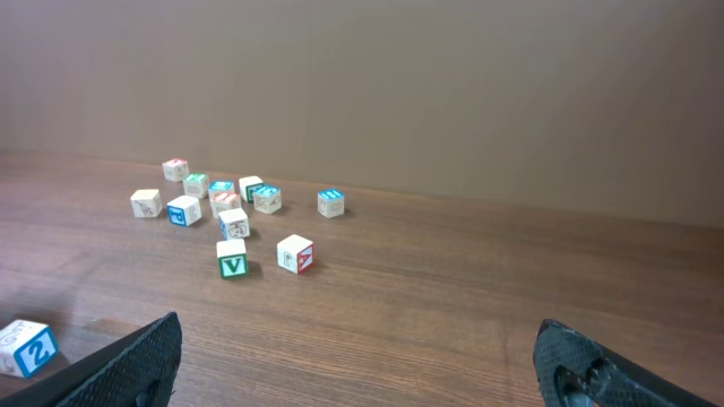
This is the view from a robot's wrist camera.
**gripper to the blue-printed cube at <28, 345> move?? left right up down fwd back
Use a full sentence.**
In the end effector's own frame, reaching the blue-printed cube at <28, 345> takes a move of 25.0 cm left, 14.2 cm down and 13.2 cm forward.

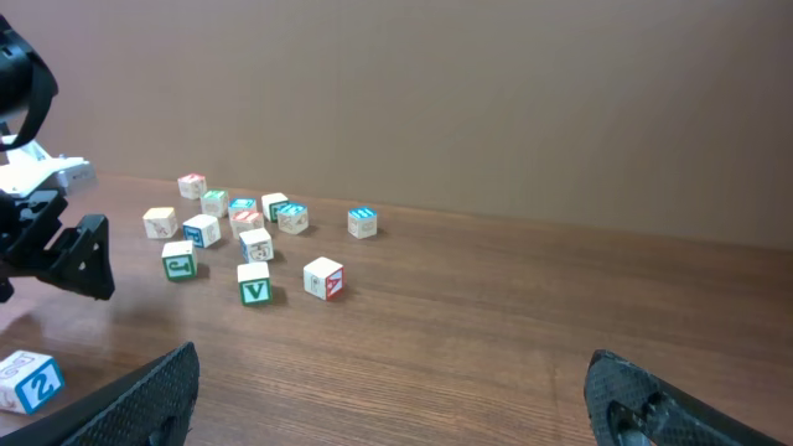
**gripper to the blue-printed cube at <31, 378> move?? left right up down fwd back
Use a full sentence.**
In the end effector's own frame, reaching the blue-printed cube at <31, 378> takes a move of 25.0 cm left, 14.2 cm down and 13.2 cm forward.

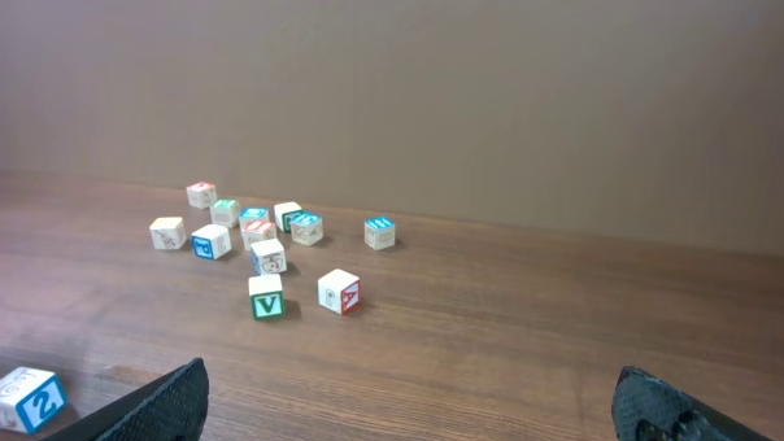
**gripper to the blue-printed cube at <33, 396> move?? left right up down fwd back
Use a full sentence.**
In the end effector's own frame, reaching the blue-printed cube at <33, 396> takes a move of 25.0 cm left, 14.2 cm down and 13.2 cm forward.

